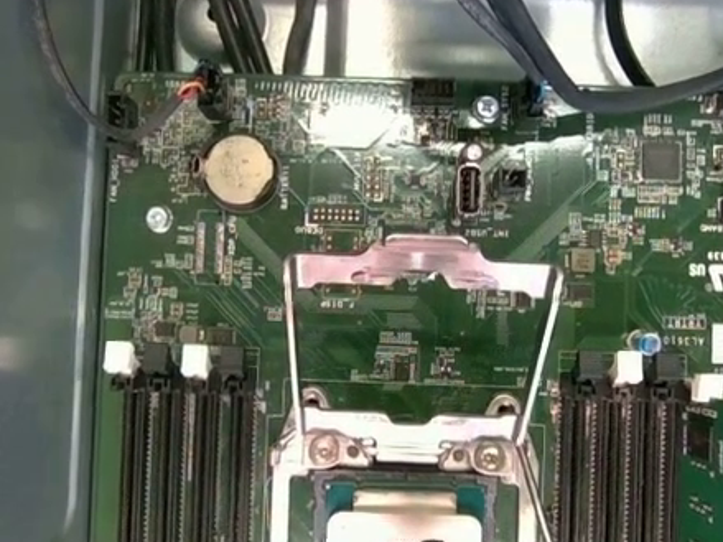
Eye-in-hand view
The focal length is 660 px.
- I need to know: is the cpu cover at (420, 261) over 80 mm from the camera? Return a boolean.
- True
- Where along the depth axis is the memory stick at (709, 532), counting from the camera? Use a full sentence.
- The memory stick at (709, 532) has a depth from the camera of 160 mm.
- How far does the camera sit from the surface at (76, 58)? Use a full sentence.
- Looking through the camera, the surface at (76, 58) is about 180 mm away.
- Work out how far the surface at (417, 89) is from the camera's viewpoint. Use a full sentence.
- The estimated depth of the surface at (417, 89) from the camera is 192 mm.
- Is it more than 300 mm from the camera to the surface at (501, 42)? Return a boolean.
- False
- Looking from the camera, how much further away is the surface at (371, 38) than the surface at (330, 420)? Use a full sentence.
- From the viewpoint, the surface at (371, 38) is farther than the surface at (330, 420) by approximately 32 mm.
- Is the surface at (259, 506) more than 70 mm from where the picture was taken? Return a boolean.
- True
